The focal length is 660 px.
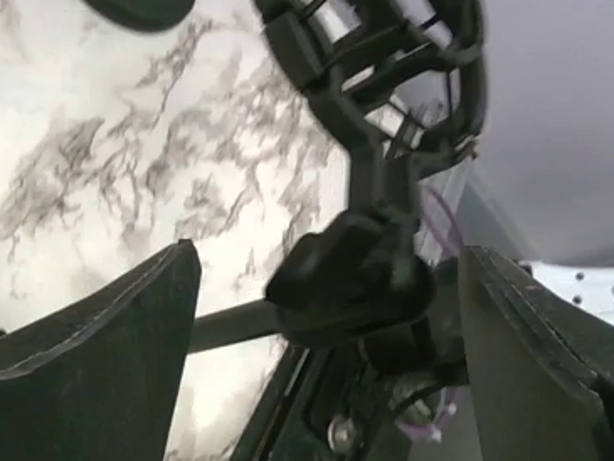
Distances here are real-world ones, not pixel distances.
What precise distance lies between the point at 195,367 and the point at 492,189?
0.469m

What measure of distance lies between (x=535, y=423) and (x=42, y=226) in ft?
1.164

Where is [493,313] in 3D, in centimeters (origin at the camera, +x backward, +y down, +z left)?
(-11.4, 1.5, -3.3)

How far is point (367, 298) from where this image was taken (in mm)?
157

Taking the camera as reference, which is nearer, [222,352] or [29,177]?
[29,177]

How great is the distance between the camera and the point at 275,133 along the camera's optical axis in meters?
0.548

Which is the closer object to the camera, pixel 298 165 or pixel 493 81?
pixel 298 165

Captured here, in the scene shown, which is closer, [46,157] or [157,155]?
[46,157]

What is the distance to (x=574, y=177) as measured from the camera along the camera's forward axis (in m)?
0.731

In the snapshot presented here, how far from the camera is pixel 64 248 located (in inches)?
15.76

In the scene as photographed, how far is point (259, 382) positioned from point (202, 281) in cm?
8.3

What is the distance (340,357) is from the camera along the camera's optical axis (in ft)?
1.728

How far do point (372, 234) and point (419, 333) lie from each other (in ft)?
1.122

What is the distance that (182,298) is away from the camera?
14.2cm

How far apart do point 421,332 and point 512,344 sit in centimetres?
38.0

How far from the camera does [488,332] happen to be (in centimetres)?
11.8

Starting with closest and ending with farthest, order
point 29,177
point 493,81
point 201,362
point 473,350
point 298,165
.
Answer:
point 473,350, point 29,177, point 201,362, point 298,165, point 493,81

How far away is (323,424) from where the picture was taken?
1.639 ft

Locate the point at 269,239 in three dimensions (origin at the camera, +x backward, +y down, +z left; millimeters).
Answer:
(-515, 6, 28)

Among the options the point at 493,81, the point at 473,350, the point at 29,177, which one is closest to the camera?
the point at 473,350

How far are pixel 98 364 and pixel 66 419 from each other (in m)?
0.011

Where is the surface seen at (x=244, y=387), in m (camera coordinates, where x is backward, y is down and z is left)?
(-0.467, 0.107, 0.042)

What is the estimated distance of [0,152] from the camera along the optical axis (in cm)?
38.6
